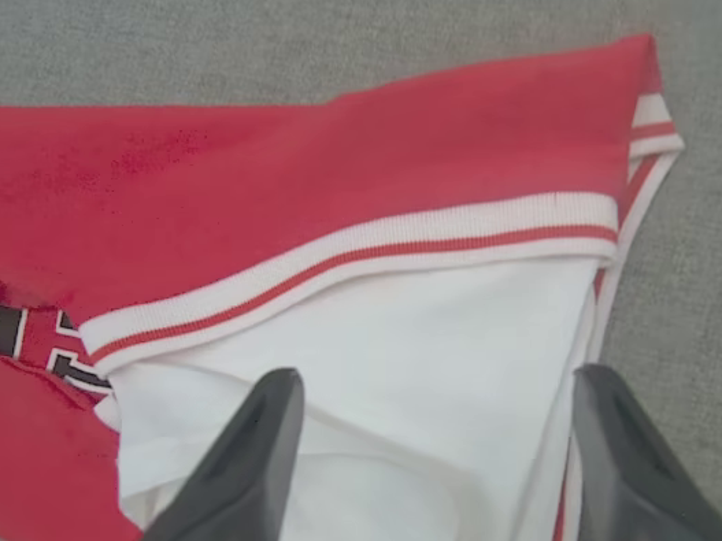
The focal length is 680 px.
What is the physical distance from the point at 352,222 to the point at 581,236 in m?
0.061

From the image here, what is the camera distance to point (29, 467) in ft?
0.770

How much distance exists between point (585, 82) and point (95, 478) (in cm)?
18.9

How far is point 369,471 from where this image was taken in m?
0.171

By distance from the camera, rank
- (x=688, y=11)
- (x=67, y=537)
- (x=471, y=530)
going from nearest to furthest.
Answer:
1. (x=471, y=530)
2. (x=688, y=11)
3. (x=67, y=537)

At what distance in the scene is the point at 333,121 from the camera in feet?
0.672

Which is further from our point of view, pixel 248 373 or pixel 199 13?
pixel 199 13

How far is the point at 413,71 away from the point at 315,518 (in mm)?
135

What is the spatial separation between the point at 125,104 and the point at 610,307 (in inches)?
7.34

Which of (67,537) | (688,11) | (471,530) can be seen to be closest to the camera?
(471,530)

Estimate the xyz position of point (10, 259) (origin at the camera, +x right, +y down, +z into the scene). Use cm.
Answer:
(-12.5, -0.4, 25.5)

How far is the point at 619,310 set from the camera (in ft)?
0.570

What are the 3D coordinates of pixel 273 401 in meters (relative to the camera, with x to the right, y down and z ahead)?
(-0.012, 0.019, 0.097)

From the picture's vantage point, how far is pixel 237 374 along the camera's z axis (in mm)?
195

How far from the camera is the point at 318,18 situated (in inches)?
9.25

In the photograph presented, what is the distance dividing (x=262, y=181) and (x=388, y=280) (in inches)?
2.22

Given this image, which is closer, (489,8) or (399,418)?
(399,418)

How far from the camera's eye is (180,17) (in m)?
0.261

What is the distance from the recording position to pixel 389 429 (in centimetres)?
17.4

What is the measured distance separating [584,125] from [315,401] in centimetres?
10.1

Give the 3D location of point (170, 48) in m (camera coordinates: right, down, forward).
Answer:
(-0.069, -0.082, 0.258)

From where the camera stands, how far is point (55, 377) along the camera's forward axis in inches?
9.34

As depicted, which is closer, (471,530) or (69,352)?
(471,530)
